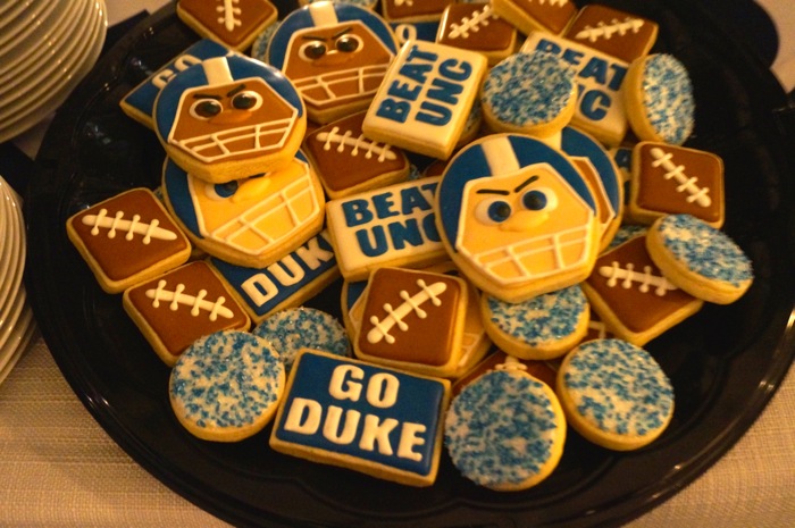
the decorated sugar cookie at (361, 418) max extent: 8 centimeters
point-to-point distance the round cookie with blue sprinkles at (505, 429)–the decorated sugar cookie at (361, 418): 7 centimeters
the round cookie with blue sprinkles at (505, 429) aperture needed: 6 centimeters
